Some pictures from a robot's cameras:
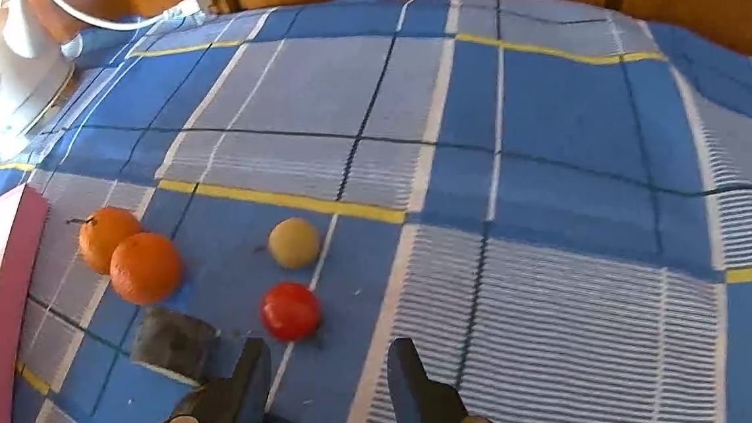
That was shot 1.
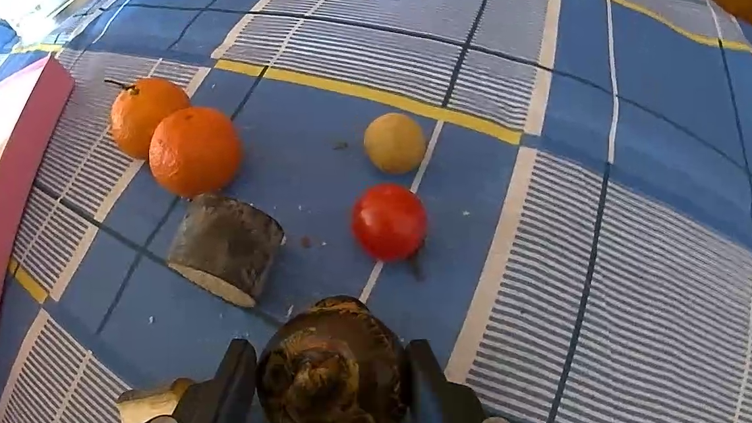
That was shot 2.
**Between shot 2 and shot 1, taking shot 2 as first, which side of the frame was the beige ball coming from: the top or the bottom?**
the top

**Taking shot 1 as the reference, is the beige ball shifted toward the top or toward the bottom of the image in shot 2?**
toward the top

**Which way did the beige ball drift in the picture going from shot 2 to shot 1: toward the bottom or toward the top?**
toward the bottom

